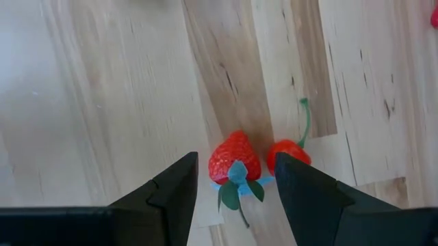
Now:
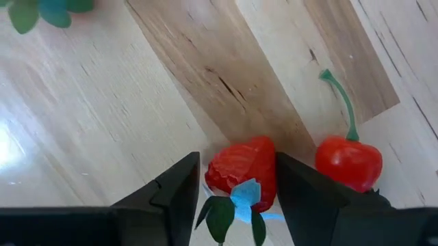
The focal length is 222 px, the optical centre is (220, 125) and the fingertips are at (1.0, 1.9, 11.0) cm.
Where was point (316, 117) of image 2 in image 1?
[281, 123]
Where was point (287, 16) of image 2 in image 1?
[285, 50]
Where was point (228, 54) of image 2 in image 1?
[238, 59]
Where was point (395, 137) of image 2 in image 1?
[327, 156]
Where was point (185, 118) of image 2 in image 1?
[192, 92]
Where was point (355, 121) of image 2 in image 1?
[306, 136]
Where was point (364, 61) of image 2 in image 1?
[323, 98]
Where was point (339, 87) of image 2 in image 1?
[308, 112]
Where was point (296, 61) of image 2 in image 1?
[281, 82]
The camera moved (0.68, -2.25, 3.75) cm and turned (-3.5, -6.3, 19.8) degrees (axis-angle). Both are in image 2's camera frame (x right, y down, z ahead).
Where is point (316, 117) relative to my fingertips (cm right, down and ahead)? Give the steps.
Match in image 1: (281, 123)
Lens distortion: small
Corrected for the turn = (281, 123) rotated by (3.5, 6.3, -19.8) degrees = (301, 84)
Shift in y = 84 - 117 = -33 px
Pixels from centre = 84 - 125 = -41 px
Depth = (focal length × move down - pixels from centre × move ahead) / shift = (222 × (-2.25) - (-41) × 3.75) / (-33) = (-499.5 - (-153.75)) / (-33) = -345.75 / (-33) = 10.5 cm
Right of the camera = (x - centre x) × depth / focal length = (316 - 220) × 10.5 / 222 = 4.5 cm
Down from the camera = (y - centre y) × depth / focal length = (117 - 125) × 10.5 / 222 = -0.4 cm
Offset = (right, down, depth) - fingertips = (4.5, -0.4, 10.5) - (1.0, 1.9, 11.0) = (3.5, -2.3, -0.5) cm
Between the fingers? no
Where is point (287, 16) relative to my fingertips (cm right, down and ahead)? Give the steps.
Match in image 1: (285, 50)
Lens distortion: small
Corrected for the turn = (285, 50) rotated by (3.5, 6.3, -19.8) degrees = (280, 9)
Shift in x = 280 - 287 = -7 px, too small to triangulate
Depth by eye ≈ 10.0 cm
Right of the camera = (x - centre x) × depth / focal length = (287 - 220) × 10.0 / 222 = 3.0 cm
Down from the camera = (y - centre y) × depth / focal length = (16 - 125) × 10.0 / 222 = -4.9 cm
Offset = (right, down, depth) - fingertips = (3.0, -4.9, 10.0) - (1.0, 1.9, 11.0) = (2.0, -6.8, -1.0) cm
Between the fingers? no
